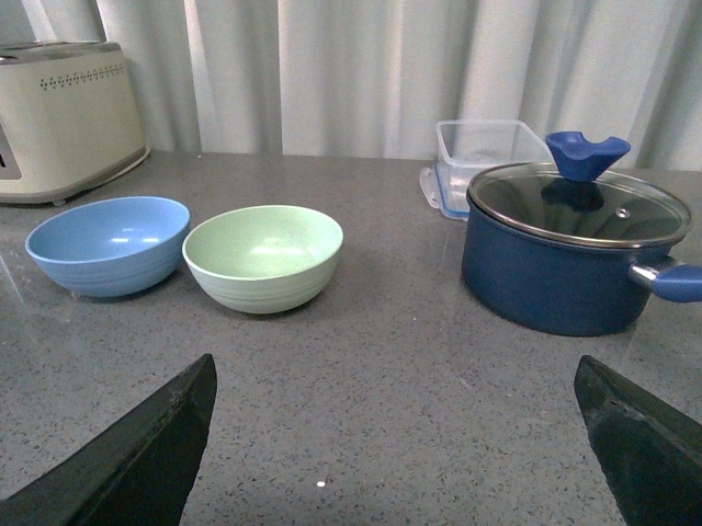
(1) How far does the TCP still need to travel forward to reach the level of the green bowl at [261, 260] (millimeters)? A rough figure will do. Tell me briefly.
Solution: Looks like 299 mm.
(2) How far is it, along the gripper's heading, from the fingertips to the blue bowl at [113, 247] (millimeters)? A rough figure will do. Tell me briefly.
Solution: About 317 mm along the axis.
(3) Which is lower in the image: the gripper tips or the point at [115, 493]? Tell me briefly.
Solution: The point at [115, 493] is lower in the image.
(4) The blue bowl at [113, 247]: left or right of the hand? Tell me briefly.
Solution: left
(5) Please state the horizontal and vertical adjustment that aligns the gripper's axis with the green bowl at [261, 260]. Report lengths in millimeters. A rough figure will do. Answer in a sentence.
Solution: It's 97 mm left and 138 mm down in the gripper's frame.
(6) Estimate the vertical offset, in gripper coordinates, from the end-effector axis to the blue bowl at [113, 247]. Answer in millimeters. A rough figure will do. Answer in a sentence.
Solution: The up/down offset of the blue bowl at [113, 247] from the tool axis, in the gripper's frame, is 133 mm down.
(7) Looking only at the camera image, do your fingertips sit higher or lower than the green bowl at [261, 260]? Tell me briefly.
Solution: In the camera image, the fingertips appear lower than the green bowl at [261, 260].
